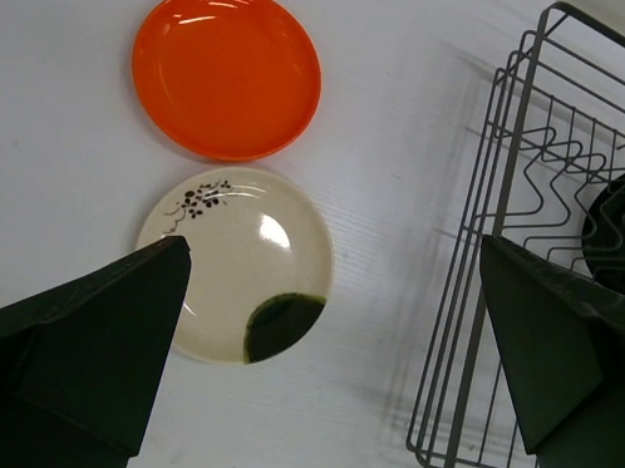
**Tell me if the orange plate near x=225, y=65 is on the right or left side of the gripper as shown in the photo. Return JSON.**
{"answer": "left"}

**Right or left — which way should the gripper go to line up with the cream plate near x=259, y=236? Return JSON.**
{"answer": "left"}

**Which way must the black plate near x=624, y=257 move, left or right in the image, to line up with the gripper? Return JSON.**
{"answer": "left"}

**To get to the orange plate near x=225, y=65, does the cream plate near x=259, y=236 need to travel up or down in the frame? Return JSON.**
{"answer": "up"}

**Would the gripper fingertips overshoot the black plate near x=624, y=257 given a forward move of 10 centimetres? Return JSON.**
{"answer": false}

